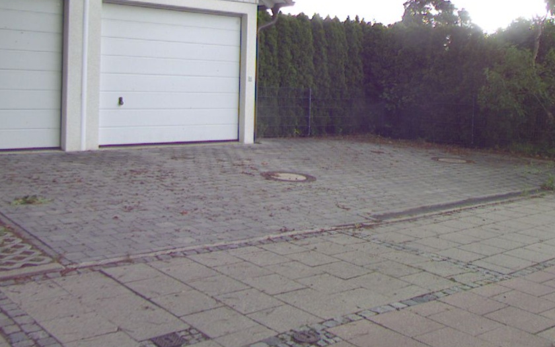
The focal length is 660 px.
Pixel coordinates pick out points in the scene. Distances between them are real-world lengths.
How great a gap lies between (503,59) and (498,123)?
131cm

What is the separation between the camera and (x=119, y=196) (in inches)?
276

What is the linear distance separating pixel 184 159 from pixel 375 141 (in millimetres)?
5453

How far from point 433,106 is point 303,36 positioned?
3.33 metres

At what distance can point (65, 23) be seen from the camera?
9.64 m

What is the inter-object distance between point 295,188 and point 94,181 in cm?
241

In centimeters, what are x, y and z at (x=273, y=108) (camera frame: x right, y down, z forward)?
(-9, -136, 1407)

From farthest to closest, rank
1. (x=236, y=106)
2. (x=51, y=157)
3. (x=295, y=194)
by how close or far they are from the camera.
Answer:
(x=236, y=106) → (x=51, y=157) → (x=295, y=194)

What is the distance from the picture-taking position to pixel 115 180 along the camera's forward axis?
25.5 ft

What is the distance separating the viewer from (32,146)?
31.6ft

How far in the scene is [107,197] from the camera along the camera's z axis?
22.9 feet

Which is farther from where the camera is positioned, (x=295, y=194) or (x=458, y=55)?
(x=458, y=55)

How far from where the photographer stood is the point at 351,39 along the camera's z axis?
15.7 m

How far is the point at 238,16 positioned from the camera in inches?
461

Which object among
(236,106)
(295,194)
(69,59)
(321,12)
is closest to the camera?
(295,194)

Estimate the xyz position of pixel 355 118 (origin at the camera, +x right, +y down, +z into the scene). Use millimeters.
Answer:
(1885, -1279, 15785)

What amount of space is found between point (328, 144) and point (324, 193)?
4610 mm

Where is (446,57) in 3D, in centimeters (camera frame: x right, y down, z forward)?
(377, -249, 1446)

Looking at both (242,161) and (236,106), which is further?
(236,106)

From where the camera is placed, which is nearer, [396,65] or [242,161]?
[242,161]

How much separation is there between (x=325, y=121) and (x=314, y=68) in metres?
1.20

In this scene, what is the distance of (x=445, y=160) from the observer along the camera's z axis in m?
11.5

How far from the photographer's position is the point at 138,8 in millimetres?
10436
